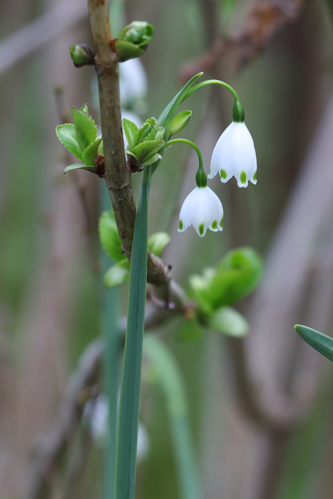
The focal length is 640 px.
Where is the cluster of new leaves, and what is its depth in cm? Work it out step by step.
Pixel: (225, 293)
Endpoints: (194, 335), (249, 248)
Size in the image = √((249 - 194)² + (335 - 248)²) = 103 px
Real size ≈ 2.9 cm
Depth = focal length · real size / size in the image = 640 · 2.9 / 103 = 18.0 cm
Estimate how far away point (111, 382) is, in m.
0.165
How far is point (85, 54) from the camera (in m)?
0.096
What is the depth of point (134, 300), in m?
0.103
